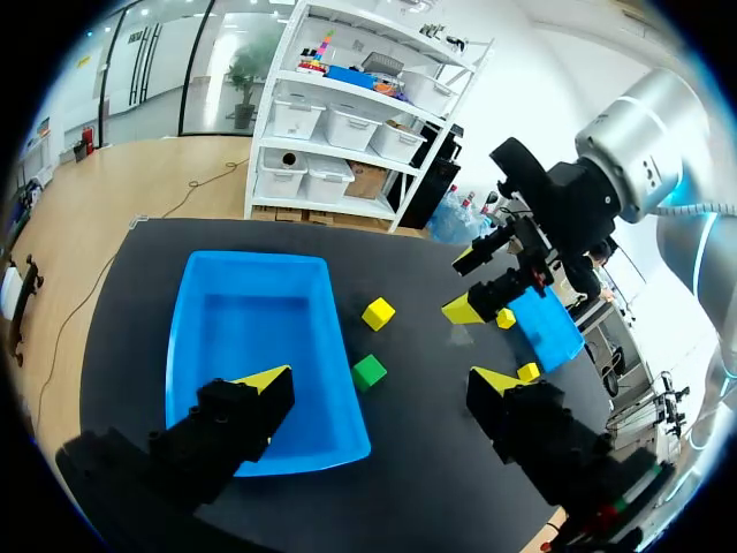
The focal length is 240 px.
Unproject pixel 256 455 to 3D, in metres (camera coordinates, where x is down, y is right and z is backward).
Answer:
(0.061, -0.043, -0.061)

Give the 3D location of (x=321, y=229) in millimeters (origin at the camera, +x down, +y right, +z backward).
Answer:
(-98, -110, -445)

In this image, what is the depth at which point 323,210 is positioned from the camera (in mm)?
1578

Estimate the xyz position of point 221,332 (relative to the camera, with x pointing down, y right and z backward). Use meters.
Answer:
(0.061, -0.189, -0.242)

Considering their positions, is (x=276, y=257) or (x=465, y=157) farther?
(x=465, y=157)

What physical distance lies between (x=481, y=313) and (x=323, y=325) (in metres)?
0.168

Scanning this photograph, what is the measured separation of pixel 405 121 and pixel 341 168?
74.4 centimetres

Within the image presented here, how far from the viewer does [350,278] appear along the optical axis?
0.393m

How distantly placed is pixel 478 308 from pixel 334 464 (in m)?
0.171

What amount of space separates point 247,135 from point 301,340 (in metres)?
2.989

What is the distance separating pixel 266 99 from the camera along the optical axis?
2.951ft

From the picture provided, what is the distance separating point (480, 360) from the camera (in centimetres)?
38.2

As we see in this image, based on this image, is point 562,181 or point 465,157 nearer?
point 562,181

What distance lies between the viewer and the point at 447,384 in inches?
12.76

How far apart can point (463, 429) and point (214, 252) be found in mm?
394

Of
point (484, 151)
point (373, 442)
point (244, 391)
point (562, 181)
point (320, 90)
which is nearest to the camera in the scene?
point (244, 391)

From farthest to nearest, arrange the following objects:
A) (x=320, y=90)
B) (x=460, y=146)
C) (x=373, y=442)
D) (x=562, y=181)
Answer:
1. (x=460, y=146)
2. (x=320, y=90)
3. (x=373, y=442)
4. (x=562, y=181)

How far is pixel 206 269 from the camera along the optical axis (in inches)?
9.28

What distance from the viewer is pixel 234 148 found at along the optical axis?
6.228 ft

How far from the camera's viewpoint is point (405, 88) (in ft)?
3.926

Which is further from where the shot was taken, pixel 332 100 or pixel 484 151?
pixel 484 151

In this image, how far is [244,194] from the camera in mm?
1510

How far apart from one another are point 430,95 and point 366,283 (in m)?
1.404
